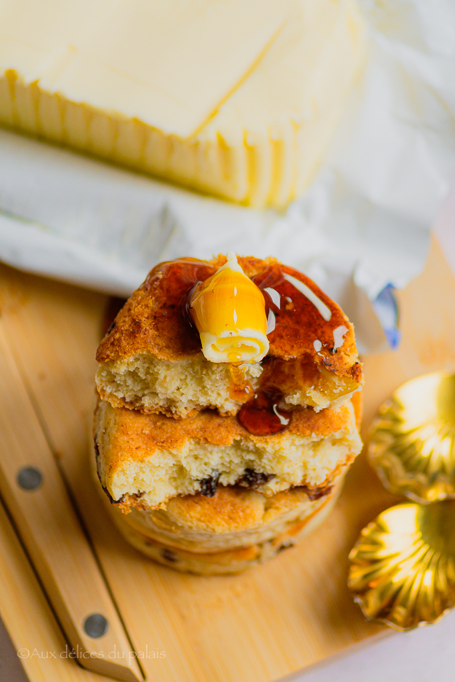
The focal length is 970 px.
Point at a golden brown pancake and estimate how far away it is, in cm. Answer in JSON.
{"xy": [217, 454], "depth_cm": 25.7}
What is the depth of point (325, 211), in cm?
33.7
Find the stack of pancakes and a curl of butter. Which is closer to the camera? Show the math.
Stack of pancakes: pixel (225, 422), depth ≈ 25.4 cm
Curl of butter: pixel (230, 316), depth ≈ 22.9 cm
Depths: 22.9 < 25.4
Closer: curl of butter
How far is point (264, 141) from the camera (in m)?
0.307
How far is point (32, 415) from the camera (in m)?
0.301
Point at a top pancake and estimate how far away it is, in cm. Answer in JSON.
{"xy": [182, 341], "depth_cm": 24.4}
